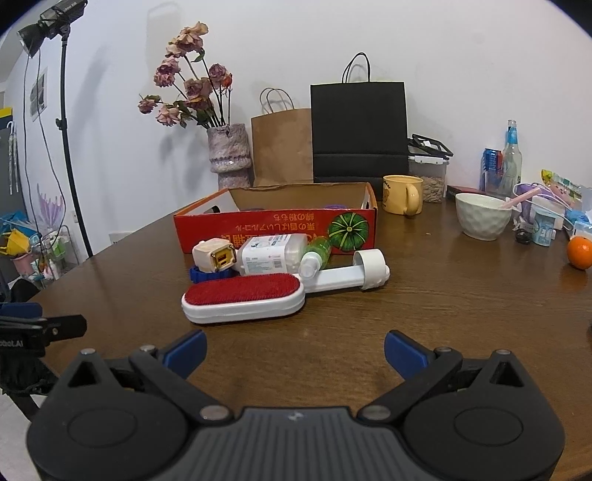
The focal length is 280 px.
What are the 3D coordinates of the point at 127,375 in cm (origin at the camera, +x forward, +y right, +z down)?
(7.3, -5.6, 3.6)

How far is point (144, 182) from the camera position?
1043mm

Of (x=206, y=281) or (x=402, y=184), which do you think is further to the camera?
(x=402, y=184)

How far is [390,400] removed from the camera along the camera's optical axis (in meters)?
0.061

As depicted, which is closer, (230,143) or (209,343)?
(209,343)

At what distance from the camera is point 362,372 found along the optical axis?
0.204 metres

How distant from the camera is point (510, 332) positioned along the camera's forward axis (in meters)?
0.211

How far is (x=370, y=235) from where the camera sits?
37.8 cm

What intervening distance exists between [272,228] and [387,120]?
0.446m

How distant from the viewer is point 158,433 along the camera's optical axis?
0.044 metres

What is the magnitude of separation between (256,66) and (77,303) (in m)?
0.826

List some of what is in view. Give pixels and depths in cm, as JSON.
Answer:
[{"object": "brush", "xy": [242, 298], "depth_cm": 26.6}, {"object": "bottle", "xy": [272, 252], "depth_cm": 33.1}, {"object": "box", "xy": [274, 222], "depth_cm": 39.5}]

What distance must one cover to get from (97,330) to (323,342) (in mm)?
270

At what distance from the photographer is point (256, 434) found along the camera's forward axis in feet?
0.159

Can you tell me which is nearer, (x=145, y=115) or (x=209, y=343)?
(x=209, y=343)

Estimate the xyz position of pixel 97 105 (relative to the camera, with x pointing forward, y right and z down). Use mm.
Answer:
(924, -1008, -815)

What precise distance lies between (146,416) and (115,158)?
1408 mm

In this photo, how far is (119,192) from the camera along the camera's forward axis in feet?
3.663
